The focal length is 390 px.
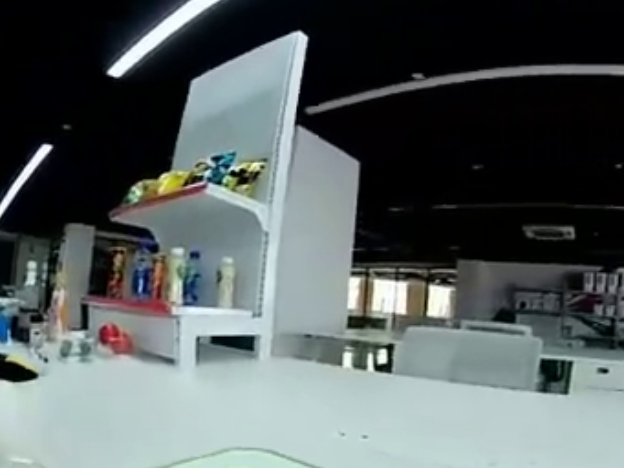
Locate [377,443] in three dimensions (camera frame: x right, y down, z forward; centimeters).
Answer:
(9.2, 29.5, 48.3)

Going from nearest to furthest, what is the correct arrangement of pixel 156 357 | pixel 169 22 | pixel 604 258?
pixel 156 357 → pixel 169 22 → pixel 604 258

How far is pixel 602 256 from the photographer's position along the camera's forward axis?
428.8 cm

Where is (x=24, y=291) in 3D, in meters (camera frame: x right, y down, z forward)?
(-5.161, 0.708, 5.461)

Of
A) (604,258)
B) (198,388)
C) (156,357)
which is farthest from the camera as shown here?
(604,258)

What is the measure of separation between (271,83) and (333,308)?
7.964 feet

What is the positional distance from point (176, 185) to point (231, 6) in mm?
1830

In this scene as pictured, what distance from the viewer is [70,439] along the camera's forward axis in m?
0.378

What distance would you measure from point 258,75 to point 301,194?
1.807 m

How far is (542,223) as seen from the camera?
4.646 m

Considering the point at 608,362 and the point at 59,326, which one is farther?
the point at 608,362

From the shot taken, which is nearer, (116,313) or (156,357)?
(156,357)

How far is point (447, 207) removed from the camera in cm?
527.1

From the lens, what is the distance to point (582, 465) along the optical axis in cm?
34.7

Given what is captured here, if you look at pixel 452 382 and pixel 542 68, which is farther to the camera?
pixel 542 68

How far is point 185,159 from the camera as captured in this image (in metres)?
1.795

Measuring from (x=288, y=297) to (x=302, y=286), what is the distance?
8.21 inches

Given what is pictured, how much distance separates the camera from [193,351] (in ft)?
3.432

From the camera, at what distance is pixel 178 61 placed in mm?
3051

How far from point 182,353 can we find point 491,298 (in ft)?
15.749

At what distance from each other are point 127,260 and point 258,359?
0.700 meters

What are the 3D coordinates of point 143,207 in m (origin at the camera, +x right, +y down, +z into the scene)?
(-0.640, -0.123, 1.380)

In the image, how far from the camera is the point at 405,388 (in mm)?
890
